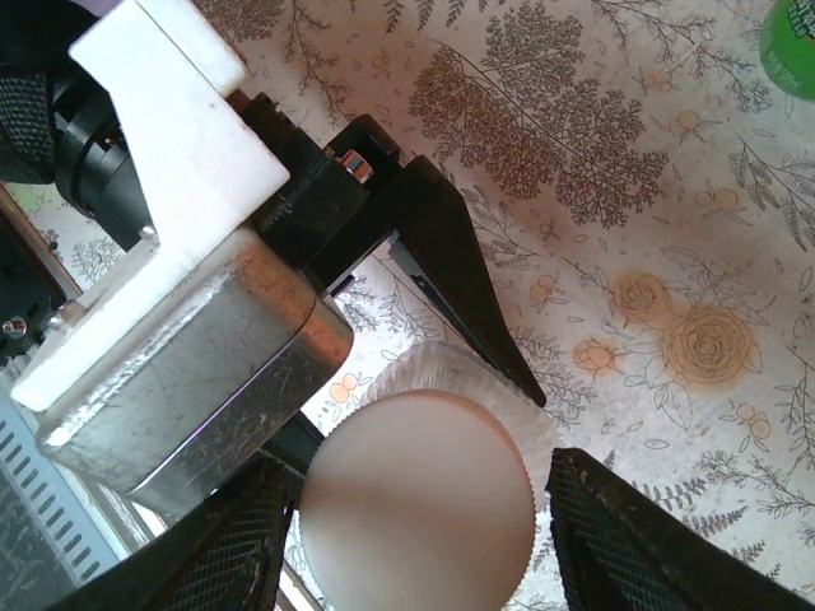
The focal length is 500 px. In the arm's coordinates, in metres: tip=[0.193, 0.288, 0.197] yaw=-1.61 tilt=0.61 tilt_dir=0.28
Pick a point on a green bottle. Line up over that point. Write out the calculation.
Green bottle: at (787, 35)
Going straight down, the gripper lands at: (419, 476)
Gap right in the image ≈ 0.145 m
Gap up in the image ≈ 0.171 m
Image right, in the arm's axes = (cos(yaw), sin(yaw)) = (cos(-1.61), sin(-1.61)) = (-0.039, -0.999)
Image up, in the arm's axes = (-sin(yaw), cos(yaw)) = (0.999, -0.039)
Move = gap right · image right + gap up · image up = 0.145 · (-0.039, -0.999) + 0.171 · (0.999, -0.039) = (0.165, -0.152) m
Target = tip + move = (0.193, 0.288) + (0.165, -0.152) = (0.358, 0.136) m
Length of the move = √(0.165² + (-0.152)²) = 0.224 m
Lined up already (within 0.02 m)? 0.224 ≥ 0.02, so no
